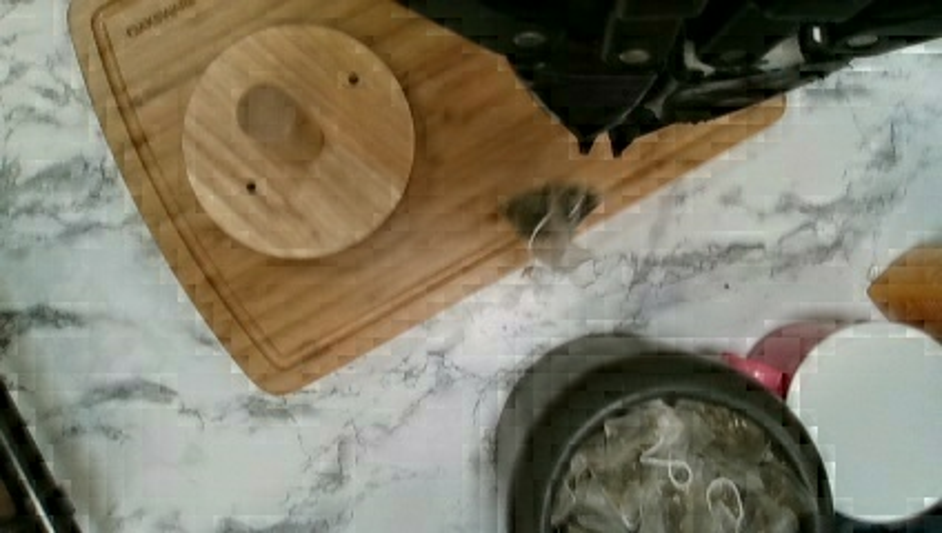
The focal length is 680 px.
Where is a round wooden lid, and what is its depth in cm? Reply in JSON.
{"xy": [298, 132], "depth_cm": 37.3}
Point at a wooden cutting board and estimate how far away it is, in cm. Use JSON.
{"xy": [298, 316], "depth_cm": 44.6}
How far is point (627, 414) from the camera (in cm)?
32.5
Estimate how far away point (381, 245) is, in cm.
45.0
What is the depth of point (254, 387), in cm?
46.2
